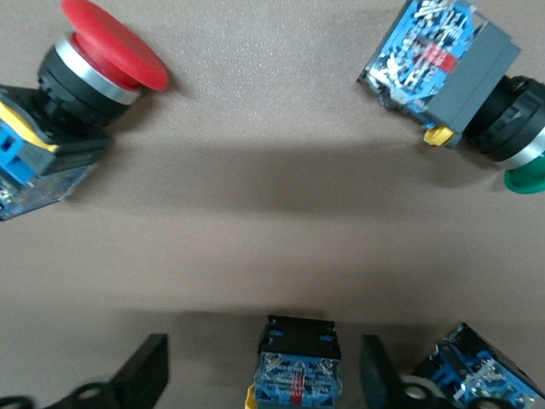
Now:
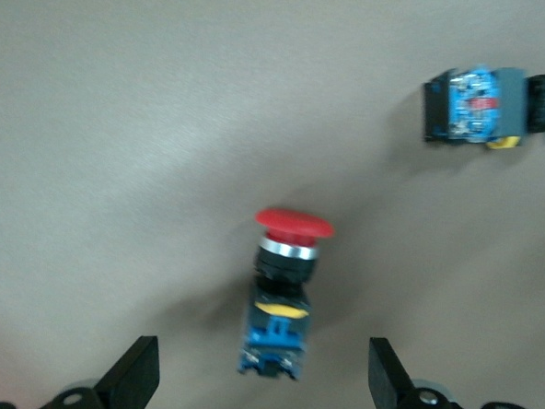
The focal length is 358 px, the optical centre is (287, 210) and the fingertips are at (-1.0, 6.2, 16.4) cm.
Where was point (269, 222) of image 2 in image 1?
[75, 17]
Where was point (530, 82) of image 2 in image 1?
[517, 78]
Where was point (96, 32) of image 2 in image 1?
out of view
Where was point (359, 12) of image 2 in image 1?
out of view
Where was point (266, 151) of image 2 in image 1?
out of view
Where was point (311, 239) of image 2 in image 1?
[125, 79]
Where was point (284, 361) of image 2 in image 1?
[0, 192]
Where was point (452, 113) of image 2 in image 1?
[392, 42]
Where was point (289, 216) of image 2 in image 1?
[107, 26]
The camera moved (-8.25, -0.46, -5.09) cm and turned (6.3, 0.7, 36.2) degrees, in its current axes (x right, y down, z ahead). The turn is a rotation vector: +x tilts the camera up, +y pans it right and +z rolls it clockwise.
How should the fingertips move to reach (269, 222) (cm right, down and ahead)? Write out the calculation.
Match in image 1: (75, 17)
Lens distortion: small
Corrected for the turn = (75, 17) rotated by (-6.3, -0.7, -36.2) degrees = (16, 218)
Disparity in x = 16 - 269 = -253 px
Pixels from centre = 16 - 287 = -271 px
Depth = (focal length × move right - pixels from centre × move ahead) / disparity = (358 × (-8.25) - (-271) × (-5.09)) / (-253) = (-2953.5 - 1379.39) / (-253) = -4332.89 / (-253) = 17.1 cm
Right of the camera = (x - centre x) × depth / focal length = (269 - 287) × 17.1 / 358 = -0.9 cm
Down from the camera = (y - centre y) × depth / focal length = (222 - 210) × 17.1 / 358 = 0.6 cm
From the fingertips = (right, down, depth) - fingertips = (-0.9, 0.6, 17.1) - (-1.0, 6.2, 16.4) = (0.1, -5.6, 0.7) cm
Between the fingers? no
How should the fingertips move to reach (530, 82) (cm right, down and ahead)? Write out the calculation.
Match in image 1: (517, 78)
Lens distortion: small
Corrected for the turn = (517, 78) rotated by (-6.3, -0.7, -36.2) degrees = (396, 18)
Disparity in x = 396 - 530 = -134 px
Pixels from centre = 396 - 287 = 109 px
Depth = (focal length × move right - pixels from centre × move ahead) / disparity = (358 × (-8.25) - 109 × (-5.09)) / (-134) = (-2953.5 - (-554.81)) / (-134) = -2398.69 / (-134) = 17.9 cm
Right of the camera ≈ 12.3 cm
Down from the camera ≈ -6.5 cm
From the fingertips = (right, down, depth) - fingertips = (12.3, -6.5, 17.9) - (-1.0, 6.2, 16.4) = (13.3, -12.7, 1.5) cm
Between the fingers? no
